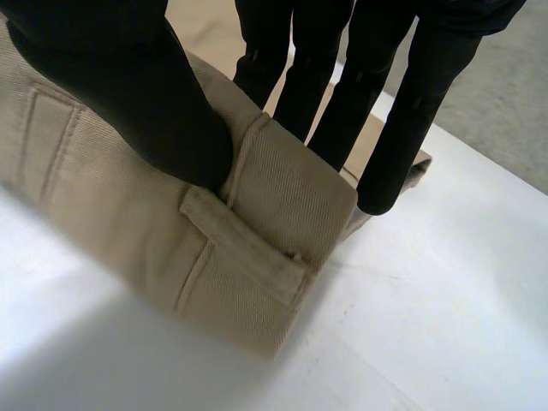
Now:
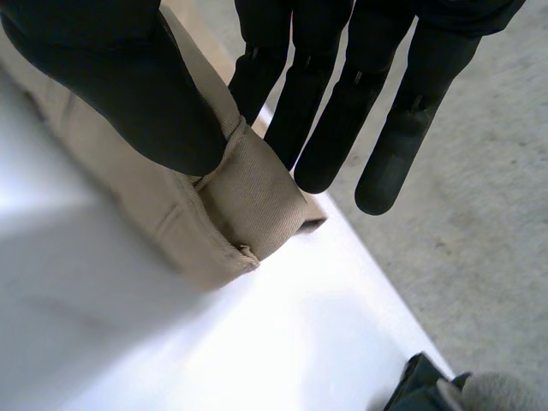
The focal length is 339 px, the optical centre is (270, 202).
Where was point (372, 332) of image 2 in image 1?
[541, 235]
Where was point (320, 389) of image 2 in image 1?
[517, 287]
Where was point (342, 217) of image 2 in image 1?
[459, 141]
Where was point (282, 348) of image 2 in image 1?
[468, 259]
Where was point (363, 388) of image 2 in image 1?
out of view
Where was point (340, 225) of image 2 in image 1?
[461, 148]
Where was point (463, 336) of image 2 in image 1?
out of view
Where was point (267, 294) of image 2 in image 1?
[432, 220]
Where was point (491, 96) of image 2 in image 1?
out of view
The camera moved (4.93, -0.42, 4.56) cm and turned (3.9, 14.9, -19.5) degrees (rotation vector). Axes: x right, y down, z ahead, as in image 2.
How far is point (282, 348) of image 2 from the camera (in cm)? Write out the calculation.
Match in image 1: (468, 259)
Lens distortion: small
Without the rotation = (468, 259) rotated by (-3.9, -14.9, 19.5) degrees = (337, 320)
Parallax in x = 337 - 282 = 55 px
Pixels from centre = 337 - 270 = 67 px
Depth = (focal length * move right - pixels from centre * move ahead) / parallax = (339 * 4.93 - 67 * 4.56) / 55 = (1671.27 - 305.52) / 55 = 1365.75 / 55 = 24.8 cm
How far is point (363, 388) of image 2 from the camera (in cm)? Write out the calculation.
Match in image 1: out of view, so can't triangulate
Depth by eye ≈ 29.9 cm
